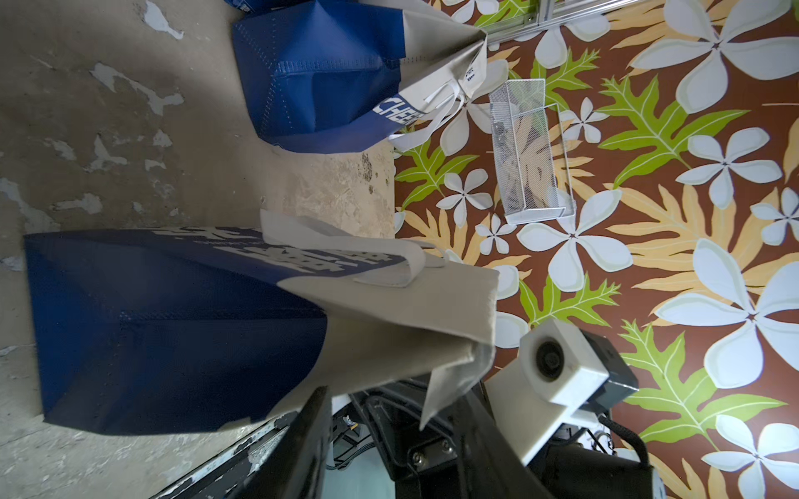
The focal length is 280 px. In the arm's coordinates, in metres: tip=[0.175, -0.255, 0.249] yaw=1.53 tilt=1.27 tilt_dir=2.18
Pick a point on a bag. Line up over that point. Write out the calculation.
Bag: at (348, 68)
Going straight down, the gripper lands at: (50, 350)
Offset right in the image ≈ 0.138 m
Offset up in the image ≈ 0.252 m
Image right, in the arm's axes = (cos(yaw), sin(yaw)) = (cos(1.53), sin(1.53)) = (0.041, 0.999)
Image up, in the arm's axes = (-sin(yaw), cos(yaw)) = (-0.999, 0.041)
Move = offset right × image right + offset up × image up = 0.138 × (0.041, 0.999) + 0.252 × (-0.999, 0.041) = (-0.246, 0.148) m
Target = tip + move = (0.175, -0.255) + (-0.246, 0.148) = (-0.071, -0.107) m
Length of the move = √((-0.246)² + 0.148²) = 0.287 m
Lined up before the move (within 0.02 m)? 0.287 ≥ 0.02, so no
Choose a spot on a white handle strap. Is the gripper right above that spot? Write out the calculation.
White handle strap: at (403, 141)
Going straight down, the gripper lands at: (50, 350)
Offset right in the image ≈ 0.243 m
Offset up in the image ≈ 0.222 m
Image right, in the arm's axes = (cos(yaw), sin(yaw)) = (cos(1.53), sin(1.53)) = (0.041, 0.999)
Image up, in the arm's axes = (-sin(yaw), cos(yaw)) = (-0.999, 0.041)
Move = offset right × image right + offset up × image up = 0.243 × (0.041, 0.999) + 0.222 × (-0.999, 0.041) = (-0.212, 0.252) m
Target = tip + move = (0.175, -0.255) + (-0.212, 0.252) = (-0.037, -0.003) m
Length of the move = √((-0.212)² + 0.252²) = 0.329 m
Lined up (within 0.02 m)? 0.329 ≥ 0.02, so no
